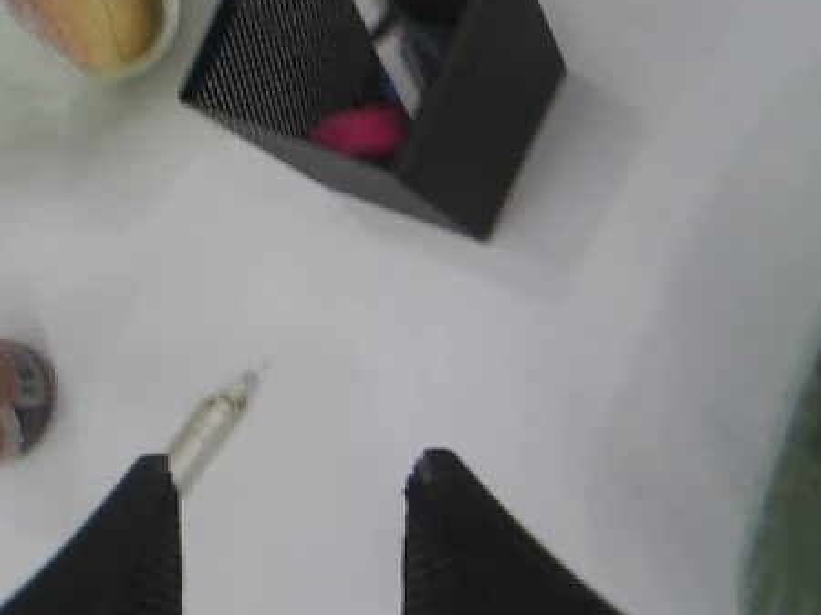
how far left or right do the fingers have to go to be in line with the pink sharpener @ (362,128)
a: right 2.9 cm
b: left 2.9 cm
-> a
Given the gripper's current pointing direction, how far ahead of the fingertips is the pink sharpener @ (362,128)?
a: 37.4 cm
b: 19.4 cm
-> b
